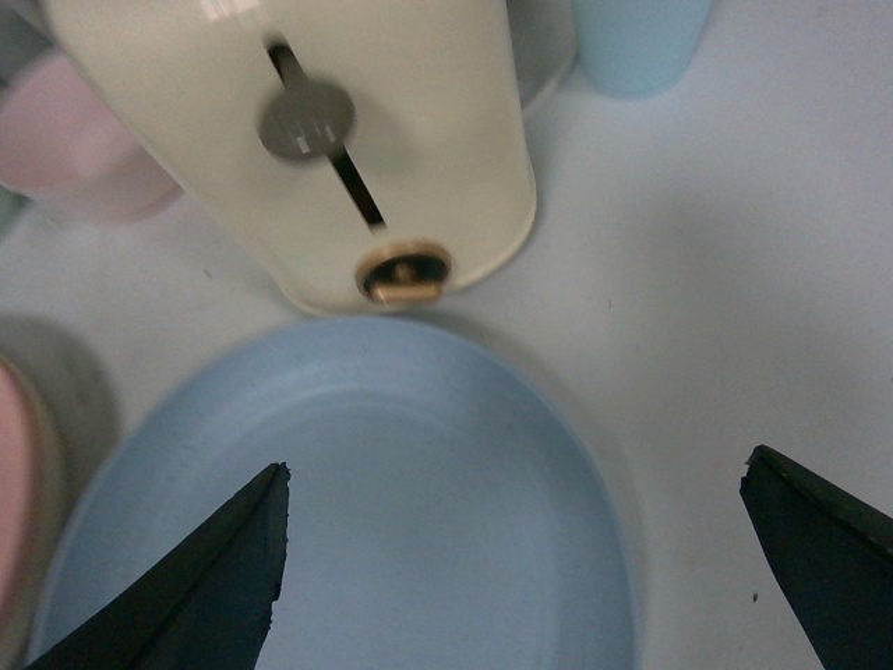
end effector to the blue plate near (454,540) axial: 7 cm
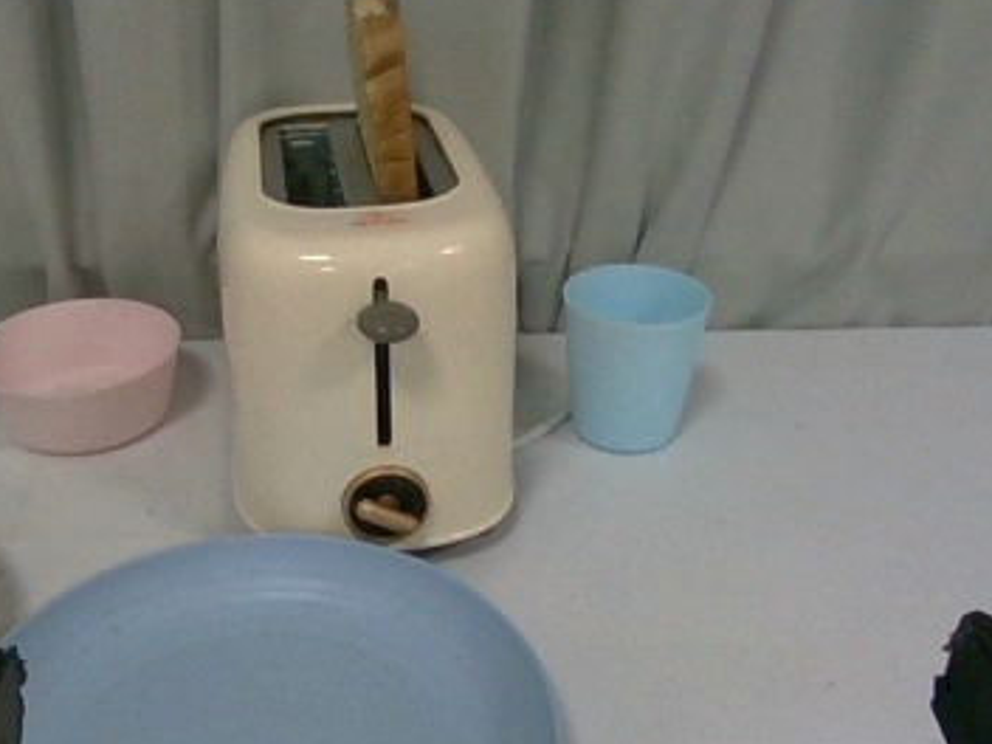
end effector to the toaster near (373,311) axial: 33 cm
